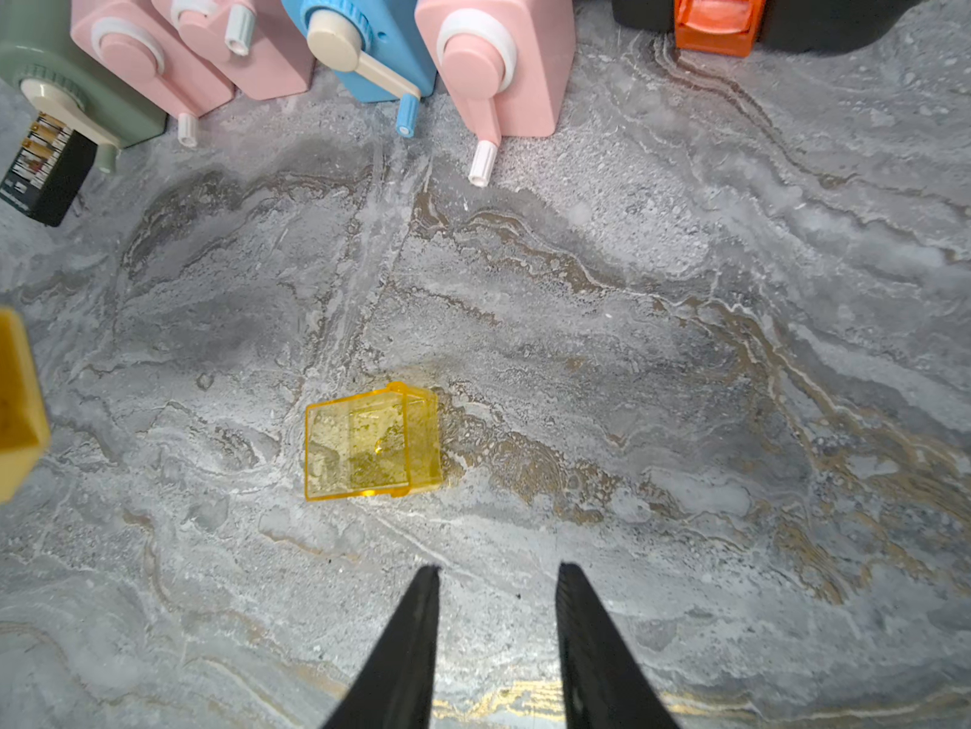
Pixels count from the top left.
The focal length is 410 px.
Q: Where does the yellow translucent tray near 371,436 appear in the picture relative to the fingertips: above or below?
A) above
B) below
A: A
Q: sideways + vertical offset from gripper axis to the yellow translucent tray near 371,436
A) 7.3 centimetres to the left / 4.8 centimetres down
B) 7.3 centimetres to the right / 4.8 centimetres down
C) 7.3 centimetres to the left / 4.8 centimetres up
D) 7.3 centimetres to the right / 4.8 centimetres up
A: A
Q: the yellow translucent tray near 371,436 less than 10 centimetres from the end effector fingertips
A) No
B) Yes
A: A
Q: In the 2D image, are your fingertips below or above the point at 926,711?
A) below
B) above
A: B
